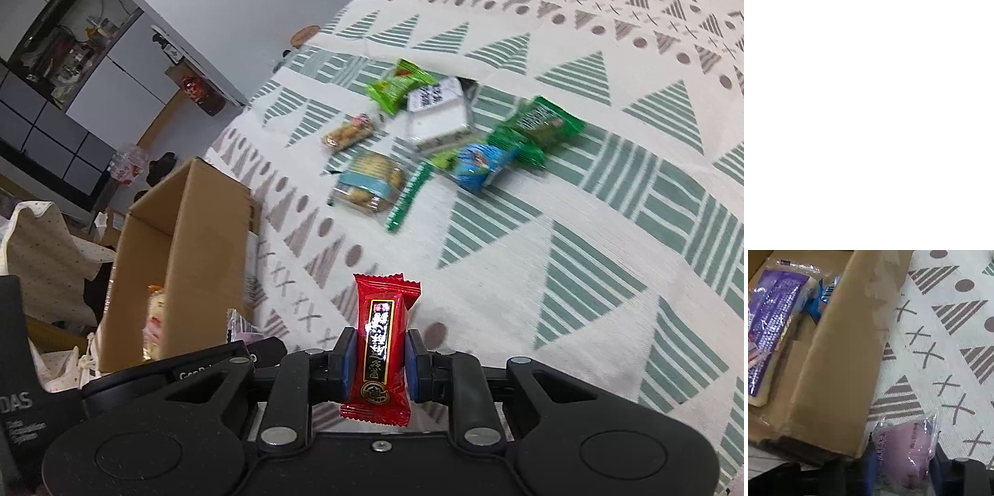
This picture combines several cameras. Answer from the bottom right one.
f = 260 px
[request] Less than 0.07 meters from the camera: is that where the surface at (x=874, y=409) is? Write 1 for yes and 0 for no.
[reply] 0
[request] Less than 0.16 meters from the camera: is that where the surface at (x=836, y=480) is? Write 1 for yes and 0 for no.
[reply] 1
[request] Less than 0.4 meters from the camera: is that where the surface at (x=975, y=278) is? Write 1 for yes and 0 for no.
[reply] 1
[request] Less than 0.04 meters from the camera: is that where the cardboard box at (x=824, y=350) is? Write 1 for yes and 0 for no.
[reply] 0
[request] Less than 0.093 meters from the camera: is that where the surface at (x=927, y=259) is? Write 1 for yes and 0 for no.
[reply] 0
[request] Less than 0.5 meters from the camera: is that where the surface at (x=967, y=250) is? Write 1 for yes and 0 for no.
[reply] 1
